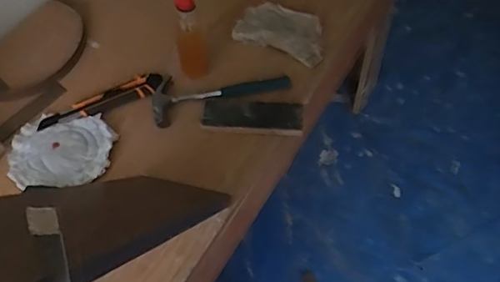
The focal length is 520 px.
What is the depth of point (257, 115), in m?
0.908
